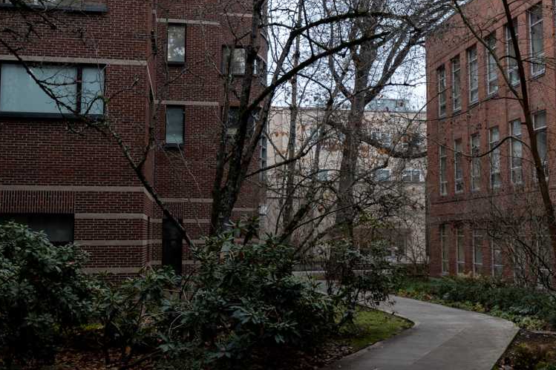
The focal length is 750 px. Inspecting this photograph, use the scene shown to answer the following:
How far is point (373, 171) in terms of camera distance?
48.4 feet

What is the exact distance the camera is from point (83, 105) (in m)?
18.5

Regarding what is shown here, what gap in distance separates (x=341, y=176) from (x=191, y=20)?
1349cm

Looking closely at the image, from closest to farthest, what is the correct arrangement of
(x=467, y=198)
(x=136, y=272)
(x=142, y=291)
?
(x=142, y=291), (x=136, y=272), (x=467, y=198)

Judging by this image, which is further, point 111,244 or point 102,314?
point 111,244

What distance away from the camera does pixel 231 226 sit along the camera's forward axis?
12.1m

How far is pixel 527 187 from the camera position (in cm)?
1958

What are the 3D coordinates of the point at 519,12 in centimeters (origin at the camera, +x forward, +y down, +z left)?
(2148, -509, -715)

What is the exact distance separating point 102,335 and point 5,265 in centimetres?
304

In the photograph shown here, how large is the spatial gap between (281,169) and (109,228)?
14.7ft

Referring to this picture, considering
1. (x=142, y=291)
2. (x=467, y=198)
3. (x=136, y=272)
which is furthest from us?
(x=467, y=198)

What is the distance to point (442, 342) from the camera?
13.4 m

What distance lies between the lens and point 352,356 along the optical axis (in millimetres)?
11952

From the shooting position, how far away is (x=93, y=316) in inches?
431

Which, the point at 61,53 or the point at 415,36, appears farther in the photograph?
the point at 61,53

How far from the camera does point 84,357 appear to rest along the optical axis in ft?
39.5

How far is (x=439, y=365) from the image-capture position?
35.5 ft

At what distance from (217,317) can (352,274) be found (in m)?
3.91

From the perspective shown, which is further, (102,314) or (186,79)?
(186,79)

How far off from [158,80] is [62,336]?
15856mm

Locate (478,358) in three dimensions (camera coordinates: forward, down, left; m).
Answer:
(11.38, 2.67, -3.08)

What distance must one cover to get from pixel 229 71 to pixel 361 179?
13.0 feet

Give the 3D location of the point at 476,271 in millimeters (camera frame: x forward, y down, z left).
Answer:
(27770, 3243, -7479)
